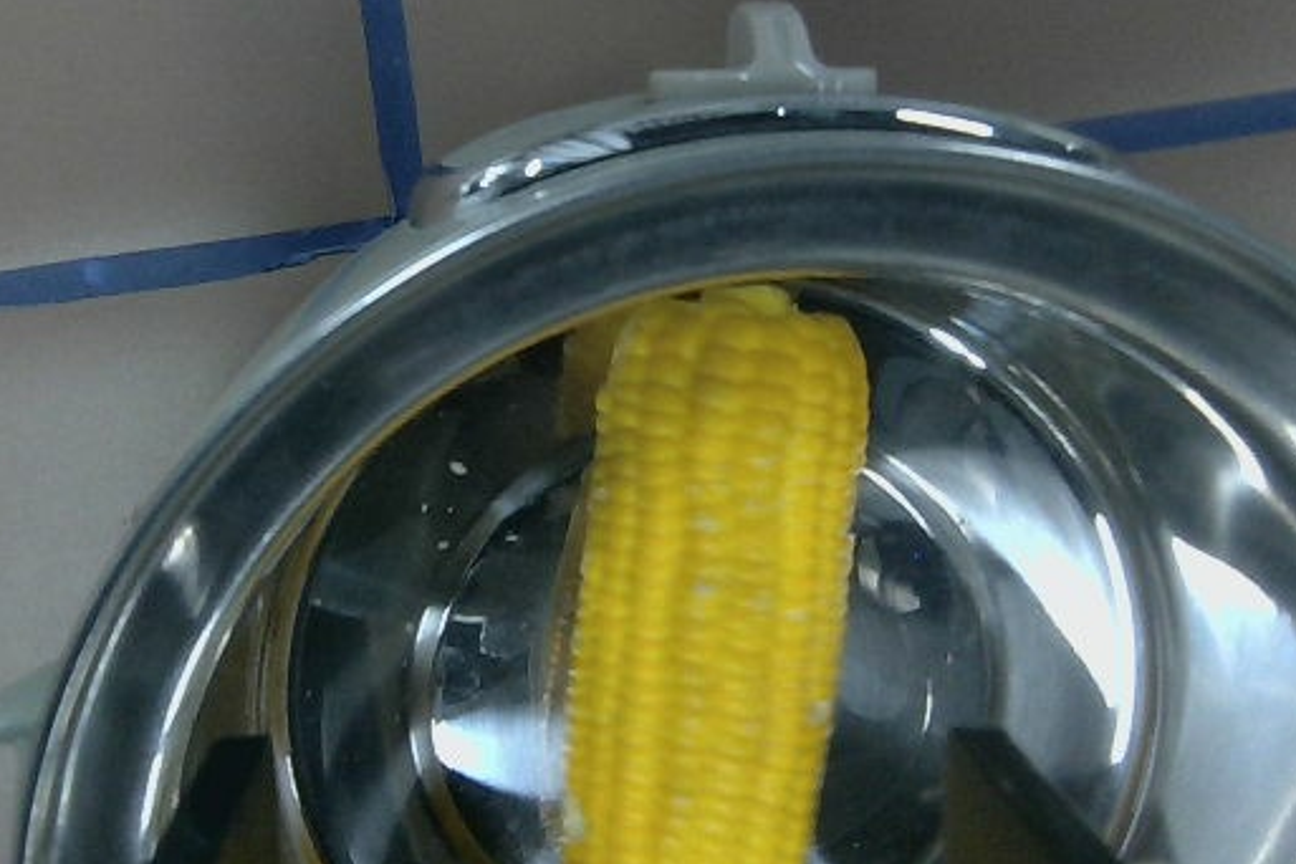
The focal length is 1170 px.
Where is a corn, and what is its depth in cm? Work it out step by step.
Position in the image: (731, 445)
Opposite edges: (580, 607), (842, 637)
Apparent span = √((842 - 580)² + (637 - 607)²) = 264 px
Physical span ≈ 4.2 cm
Distance from the camera = focal length × physical span / apparent span = 1170 × 4.2 / 264 = 18.6 cm
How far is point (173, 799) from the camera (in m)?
0.173
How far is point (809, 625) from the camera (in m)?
0.188
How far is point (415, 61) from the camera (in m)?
0.295
